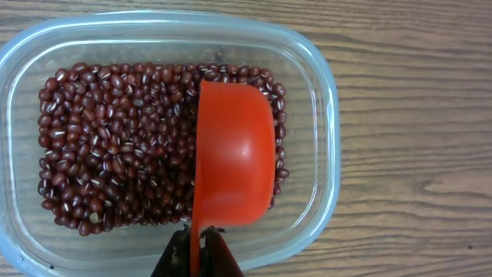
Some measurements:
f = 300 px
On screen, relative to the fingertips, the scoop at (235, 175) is higher.
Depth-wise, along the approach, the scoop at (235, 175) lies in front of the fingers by 2.4 cm.
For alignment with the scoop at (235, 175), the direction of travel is right.
